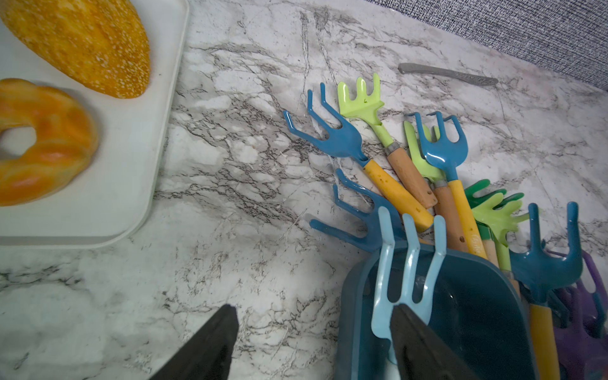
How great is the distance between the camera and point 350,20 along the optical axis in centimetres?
35.2

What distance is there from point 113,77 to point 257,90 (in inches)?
5.44

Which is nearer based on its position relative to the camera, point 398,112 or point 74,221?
point 74,221

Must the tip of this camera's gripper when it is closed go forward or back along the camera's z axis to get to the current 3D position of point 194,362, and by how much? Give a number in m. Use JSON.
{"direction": "back", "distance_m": 0.032}

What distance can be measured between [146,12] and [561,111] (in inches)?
28.55

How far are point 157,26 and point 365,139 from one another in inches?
11.40

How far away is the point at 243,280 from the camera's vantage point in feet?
0.653

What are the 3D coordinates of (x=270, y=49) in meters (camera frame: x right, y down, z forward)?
(-0.055, -0.187, 0.292)

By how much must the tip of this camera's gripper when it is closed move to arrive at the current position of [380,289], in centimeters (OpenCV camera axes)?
(5.4, 1.8, 6.9)

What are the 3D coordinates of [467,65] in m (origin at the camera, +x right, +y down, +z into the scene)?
(0.292, -0.224, 0.394)

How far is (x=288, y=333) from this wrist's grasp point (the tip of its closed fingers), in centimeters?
12.3

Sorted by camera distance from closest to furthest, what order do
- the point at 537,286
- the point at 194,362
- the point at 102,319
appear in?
the point at 194,362 < the point at 102,319 < the point at 537,286

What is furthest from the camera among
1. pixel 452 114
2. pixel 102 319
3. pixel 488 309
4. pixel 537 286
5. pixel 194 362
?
pixel 452 114

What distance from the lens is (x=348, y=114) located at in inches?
11.28

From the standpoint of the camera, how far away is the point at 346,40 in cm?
33.5

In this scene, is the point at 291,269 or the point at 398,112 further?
the point at 398,112

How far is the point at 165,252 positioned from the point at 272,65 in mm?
244

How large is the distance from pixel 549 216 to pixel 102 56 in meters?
0.596

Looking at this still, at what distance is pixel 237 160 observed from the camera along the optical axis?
9.18 inches

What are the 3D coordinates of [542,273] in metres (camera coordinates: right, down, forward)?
(0.273, 0.087, 0.249)

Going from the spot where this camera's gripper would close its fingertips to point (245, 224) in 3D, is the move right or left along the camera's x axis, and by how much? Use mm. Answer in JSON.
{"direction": "left", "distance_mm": 65}

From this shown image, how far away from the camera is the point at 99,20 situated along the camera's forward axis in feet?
0.620

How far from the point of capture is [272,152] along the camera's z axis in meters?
0.246

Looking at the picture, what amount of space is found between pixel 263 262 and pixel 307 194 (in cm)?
8.2

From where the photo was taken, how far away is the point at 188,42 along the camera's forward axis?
0.264 m

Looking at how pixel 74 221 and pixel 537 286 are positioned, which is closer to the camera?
pixel 74 221

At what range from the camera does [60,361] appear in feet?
0.507
